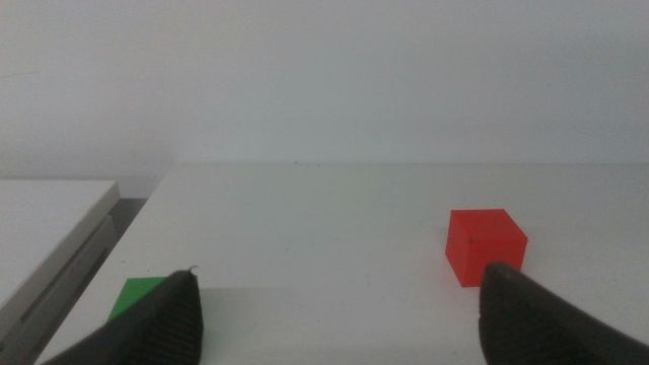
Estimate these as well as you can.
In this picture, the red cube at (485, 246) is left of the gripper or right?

Right, no doubt.

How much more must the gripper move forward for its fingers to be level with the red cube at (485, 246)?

About 254 millimeters, forward only.

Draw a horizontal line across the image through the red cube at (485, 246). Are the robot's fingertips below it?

Yes.

